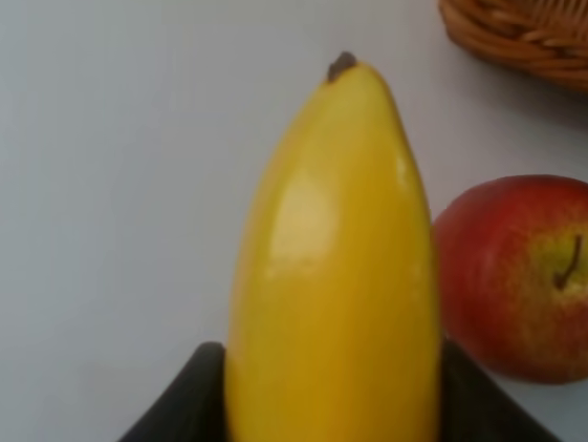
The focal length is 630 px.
Question: So how far is the surface at 283,266 from the red apple at 532,271?
Answer: It's about 0.156 meters.

Question: Report the depth value at the red apple at 532,271.
Answer: I'd say 0.215 meters.

Question: From where this photo was taken, how far away is the banana at 331,271?
Answer: 0.080 meters, roughly.

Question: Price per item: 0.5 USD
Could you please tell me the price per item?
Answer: The price per item is 0.5 USD.

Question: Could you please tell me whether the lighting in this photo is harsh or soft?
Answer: The lighting looks fairly soft and a little dim.

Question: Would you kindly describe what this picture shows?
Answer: A yellow banana is close to the camera between dark gripper fingers, with a red apple to its right and part of a woven basket in the top right corner, all over a pale surface.

Question: Tell me how far into the scene the surface at 127,107 sits, measured from the camera.
Answer: I'd say 0.249 meters.

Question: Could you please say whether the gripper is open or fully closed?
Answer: The gripper isn't fully closed, as its fingers are apart on either side of the yellow fruit.

